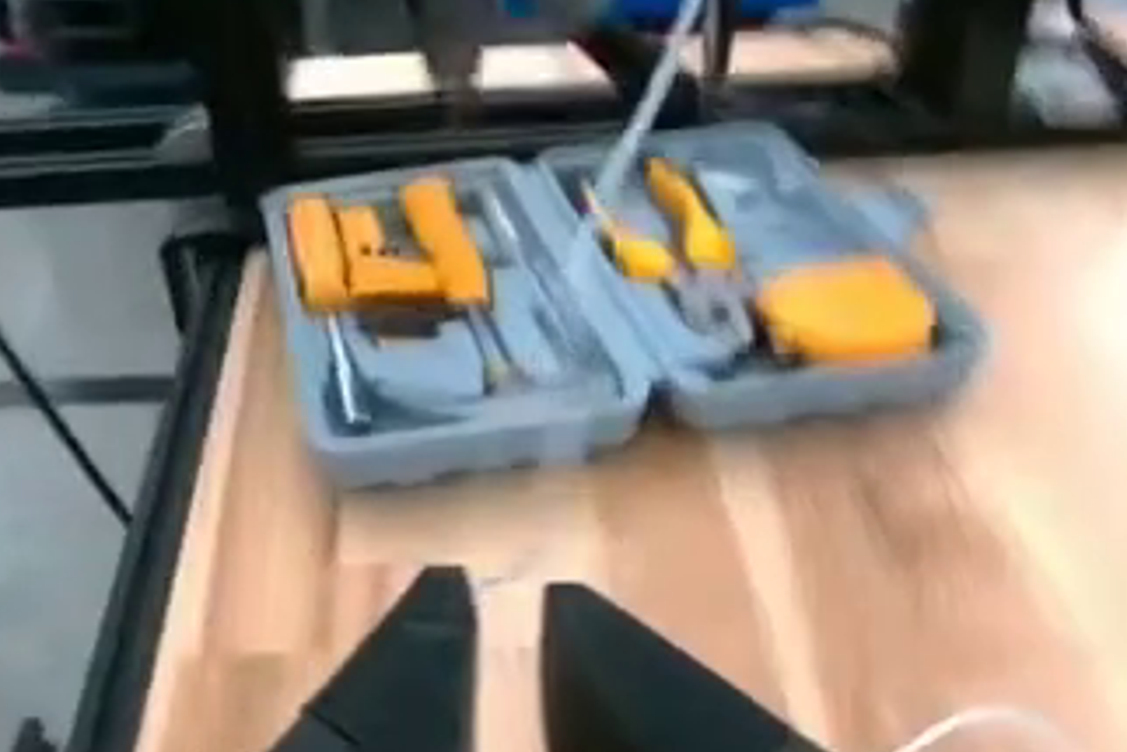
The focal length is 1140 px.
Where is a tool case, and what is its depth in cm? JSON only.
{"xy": [519, 386], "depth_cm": 40.8}
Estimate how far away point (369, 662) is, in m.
0.084
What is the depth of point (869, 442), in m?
0.400
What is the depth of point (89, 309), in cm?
188.0
